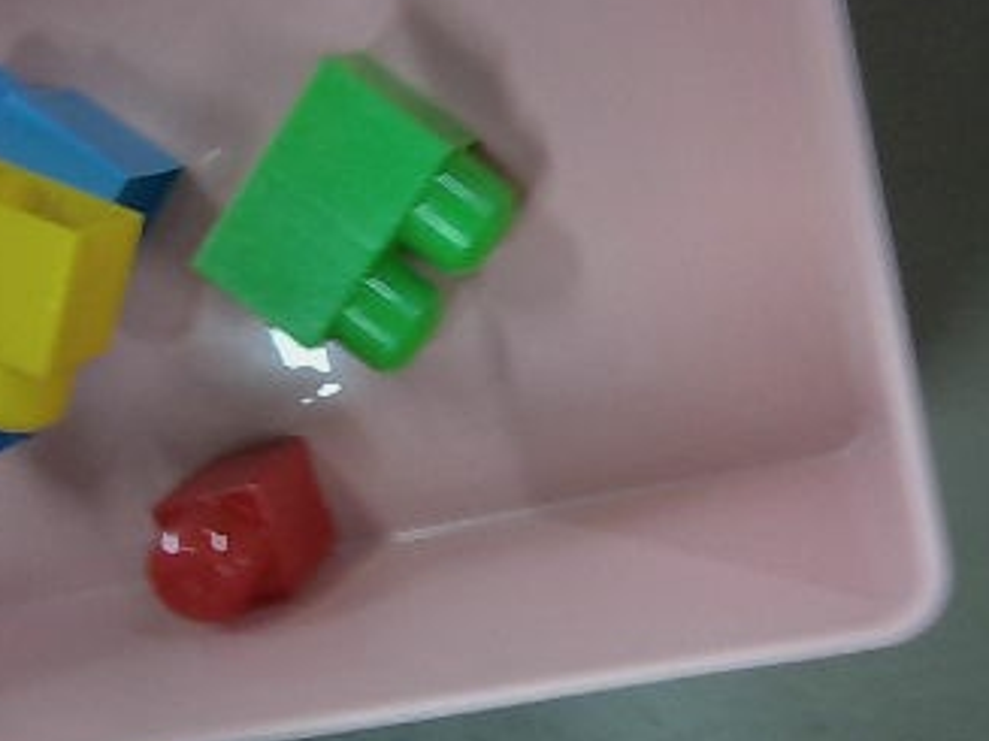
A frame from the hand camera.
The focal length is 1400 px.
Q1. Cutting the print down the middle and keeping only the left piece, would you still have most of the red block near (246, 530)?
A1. yes

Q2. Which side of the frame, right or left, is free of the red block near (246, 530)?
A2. right

